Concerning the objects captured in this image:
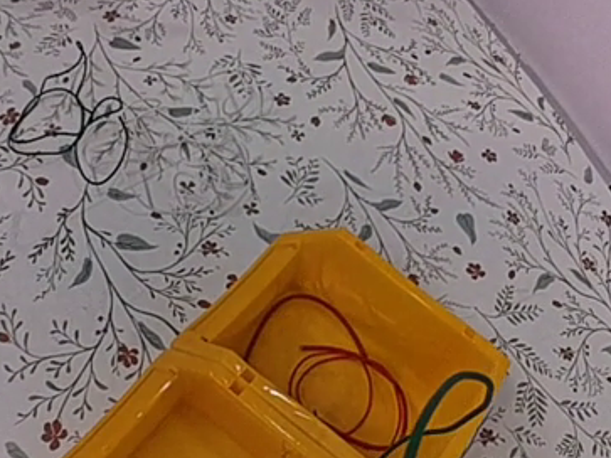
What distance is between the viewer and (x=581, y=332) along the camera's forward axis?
45.9 centimetres

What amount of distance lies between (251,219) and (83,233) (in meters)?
0.131

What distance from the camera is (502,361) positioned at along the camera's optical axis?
33.6cm

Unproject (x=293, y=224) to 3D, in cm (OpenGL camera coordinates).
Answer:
(-0.9, 0.3, -45.6)

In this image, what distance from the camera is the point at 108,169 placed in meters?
0.447

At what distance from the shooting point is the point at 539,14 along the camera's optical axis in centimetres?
64.7

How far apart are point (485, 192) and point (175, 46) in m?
0.333

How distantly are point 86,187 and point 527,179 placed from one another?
16.22 inches

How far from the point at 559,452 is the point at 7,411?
0.403 meters

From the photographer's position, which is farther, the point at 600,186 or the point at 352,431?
the point at 600,186

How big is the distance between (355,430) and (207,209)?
20.1 cm

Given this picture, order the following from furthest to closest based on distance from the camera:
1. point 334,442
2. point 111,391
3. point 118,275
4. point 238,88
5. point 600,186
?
1. point 600,186
2. point 238,88
3. point 118,275
4. point 111,391
5. point 334,442

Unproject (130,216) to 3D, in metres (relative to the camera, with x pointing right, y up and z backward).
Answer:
(-0.135, 0.010, -0.428)

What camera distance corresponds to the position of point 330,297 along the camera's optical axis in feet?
1.329

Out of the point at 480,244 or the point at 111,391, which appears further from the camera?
the point at 480,244

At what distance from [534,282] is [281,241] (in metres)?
0.234

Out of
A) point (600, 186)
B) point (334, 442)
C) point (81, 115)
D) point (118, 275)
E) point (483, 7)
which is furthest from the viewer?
point (483, 7)

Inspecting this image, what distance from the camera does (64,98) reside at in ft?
1.565

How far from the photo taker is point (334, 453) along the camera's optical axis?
0.286 meters

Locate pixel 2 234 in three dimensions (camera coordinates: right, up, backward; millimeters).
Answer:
(-230, -2, -395)

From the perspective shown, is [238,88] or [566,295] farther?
[238,88]

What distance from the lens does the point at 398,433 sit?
14.43 inches

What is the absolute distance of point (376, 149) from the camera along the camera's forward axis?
52.0 centimetres
